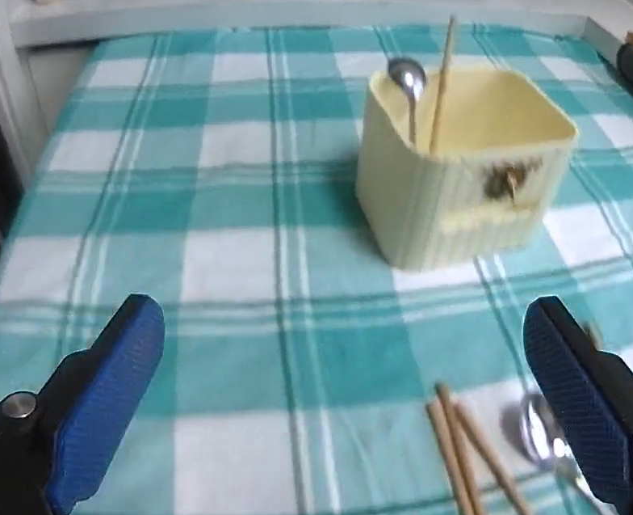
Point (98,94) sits 57.8 cm from the camera.
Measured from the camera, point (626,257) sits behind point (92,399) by 34.6 cm.
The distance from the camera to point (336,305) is 39.3 cm.
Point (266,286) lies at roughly 40.2 cm from the camera.
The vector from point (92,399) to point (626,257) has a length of 49.1 cm.
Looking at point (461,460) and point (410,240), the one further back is point (410,240).
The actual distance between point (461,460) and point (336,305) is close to 15.5 cm.
